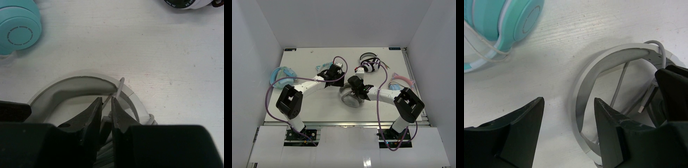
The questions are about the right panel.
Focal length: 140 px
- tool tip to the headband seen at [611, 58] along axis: 0.06 meters
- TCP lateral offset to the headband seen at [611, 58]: right: 0.05 meters
